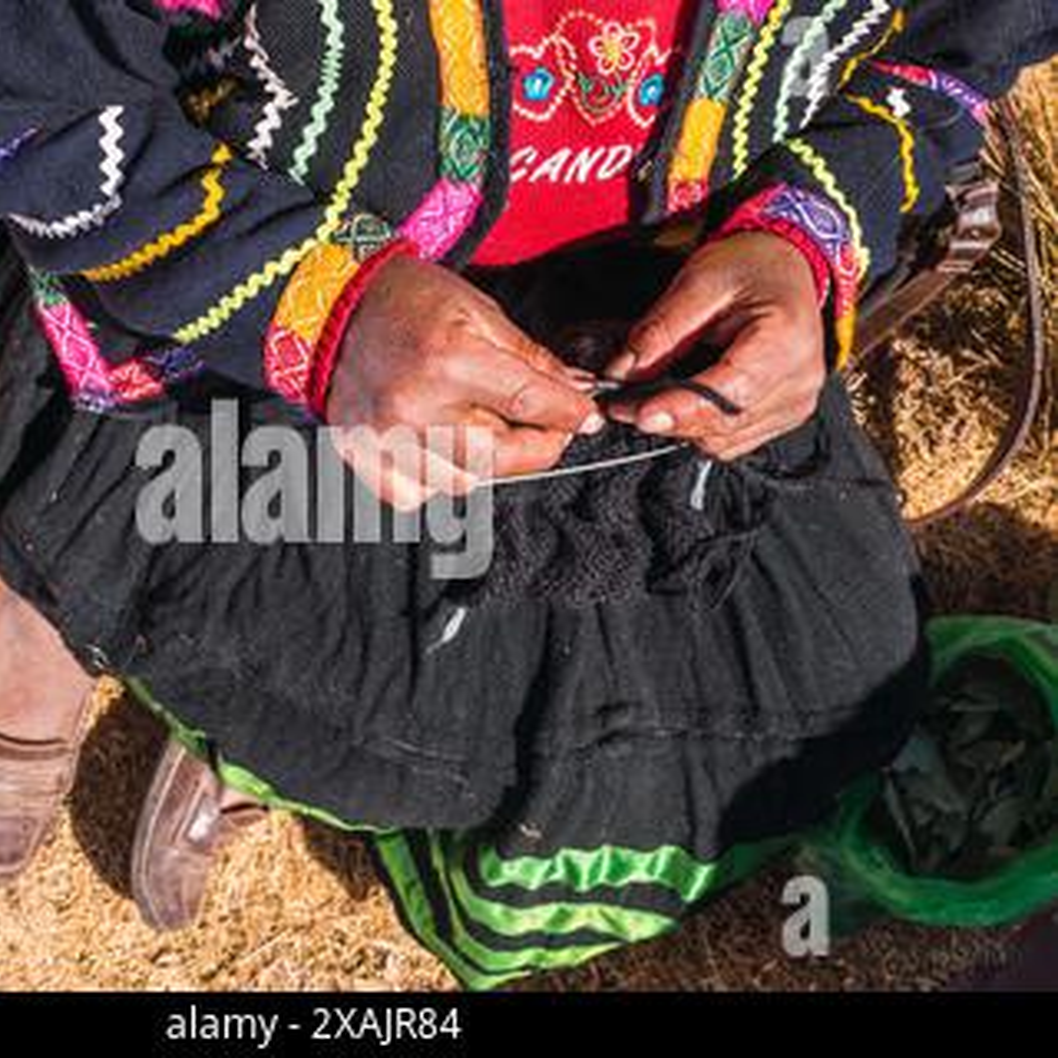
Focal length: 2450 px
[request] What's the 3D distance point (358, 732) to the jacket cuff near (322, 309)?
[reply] around 0.27 m
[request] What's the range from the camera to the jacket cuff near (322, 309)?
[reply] around 1.23 m
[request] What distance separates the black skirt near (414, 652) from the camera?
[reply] around 1.37 m
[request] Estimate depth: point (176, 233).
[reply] around 1.23 m
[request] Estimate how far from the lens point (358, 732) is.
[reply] around 1.38 m
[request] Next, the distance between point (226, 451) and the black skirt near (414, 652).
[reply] around 0.15 m
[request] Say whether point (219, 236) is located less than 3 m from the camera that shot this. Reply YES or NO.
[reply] YES
